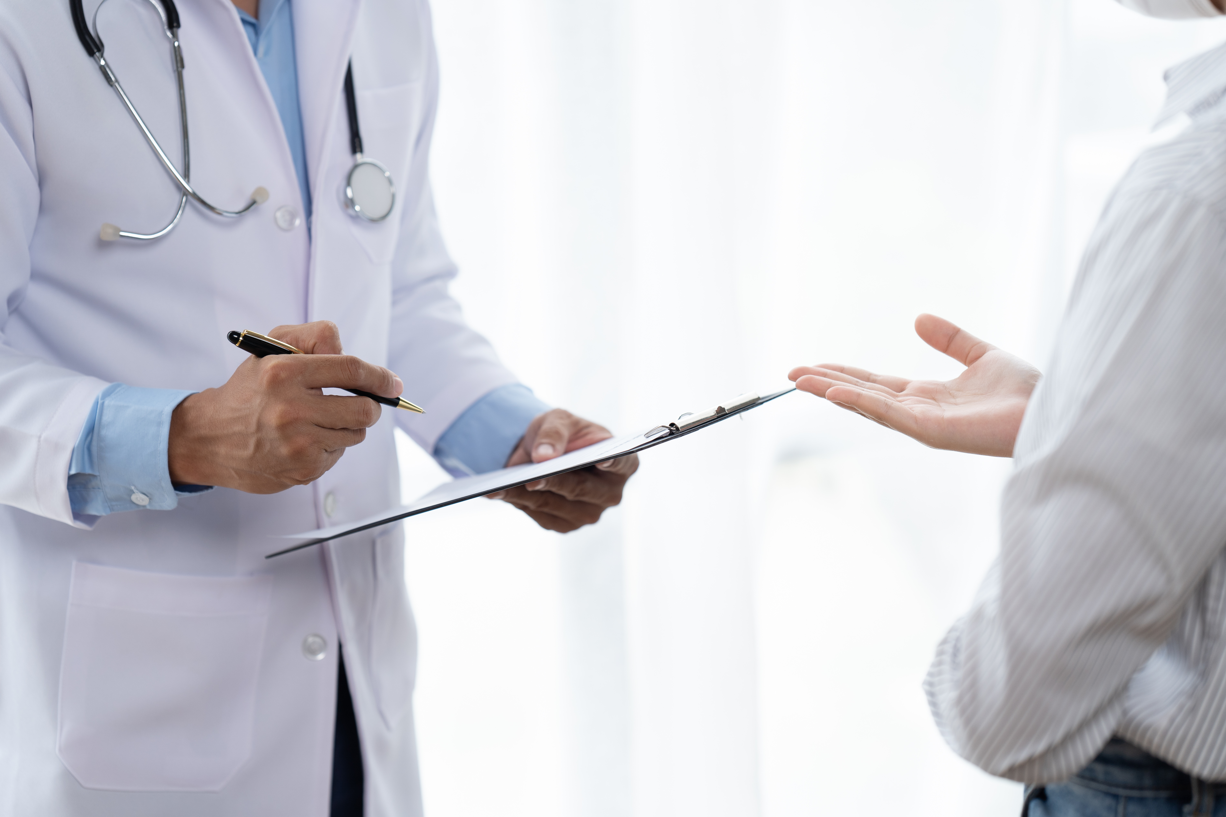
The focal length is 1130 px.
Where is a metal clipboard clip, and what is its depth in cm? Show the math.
Location: (703, 416)
Opposite edges: (644, 436), (758, 396)
Size in pixels = √((758 − 644)² + (436 − 396)²) = 121 px
Actual size ≈ 7.5 cm
Depth = focal length × actual size / size in pixels = 1130 × 7.5 / 121 = 70.0 cm
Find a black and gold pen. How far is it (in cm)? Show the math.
Location: (280, 347)
Opposite edges: (230, 332), (424, 413)
Size in pixels = √((424 − 230)² + (413 − 332)²) = 210 px
Actual size ≈ 11.8 cm
Depth = focal length × actual size / size in pixels = 1130 × 11.8 / 210 = 63.5 cm
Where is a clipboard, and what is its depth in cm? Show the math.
Location: (541, 470)
Opposite edges: (269, 555), (794, 390)
Size in pixels = √((794 − 269)² + (555 − 390)²) = 550 px
Actual size ≈ 33.7 cm
Depth = focal length × actual size / size in pixels = 1130 × 33.7 / 550 = 69.2 cm
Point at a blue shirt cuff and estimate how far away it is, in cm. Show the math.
Location: (125, 453)
Opposite edges: (104, 515), (148, 388)
Size in pixels = √((148 − 104)² + (515 − 388)²) = 134 px
Actual size ≈ 7.7 cm
Depth = focal length × actual size / size in pixels = 1130 × 7.7 / 134 = 64.9 cm
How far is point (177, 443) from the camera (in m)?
0.663
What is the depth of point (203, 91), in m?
0.737
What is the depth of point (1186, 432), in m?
0.514
